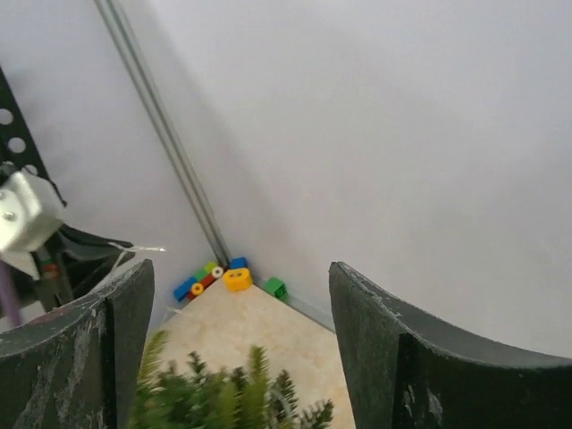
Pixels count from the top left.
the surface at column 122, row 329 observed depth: 10.5 centimetres
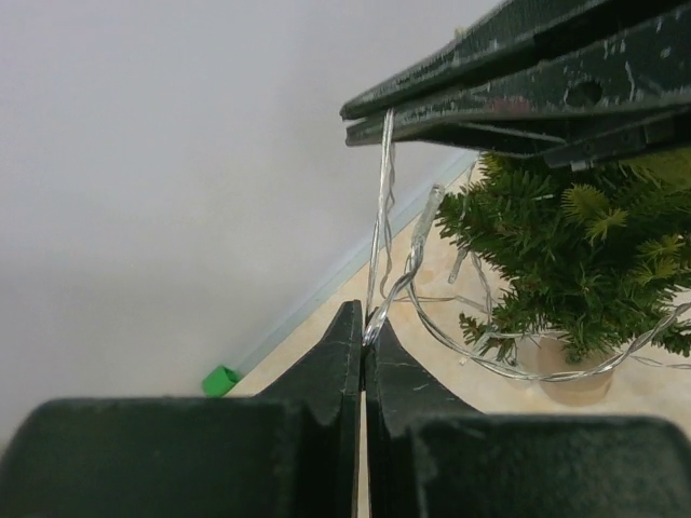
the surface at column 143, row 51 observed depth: 40.2 centimetres
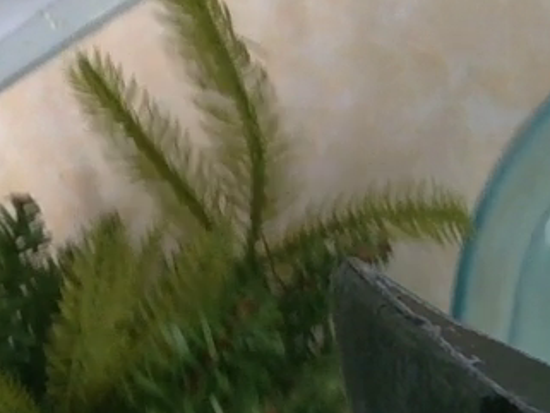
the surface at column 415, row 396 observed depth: 10.6 centimetres
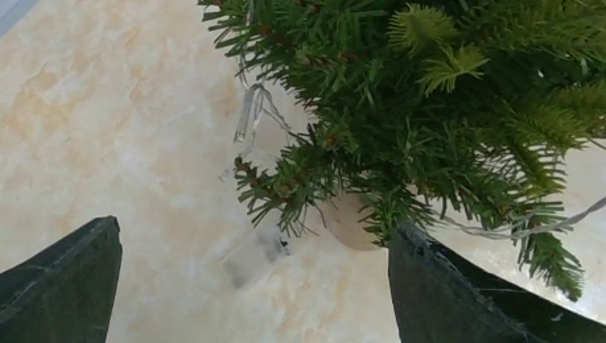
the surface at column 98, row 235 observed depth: 13.1 centimetres
